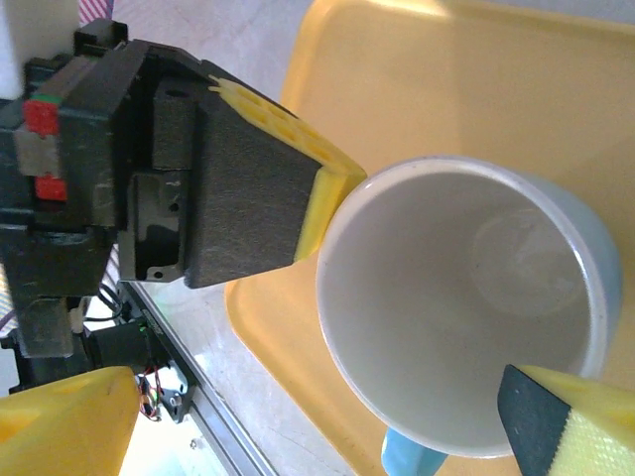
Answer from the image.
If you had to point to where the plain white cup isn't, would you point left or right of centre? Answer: Left
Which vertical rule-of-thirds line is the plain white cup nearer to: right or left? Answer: Right
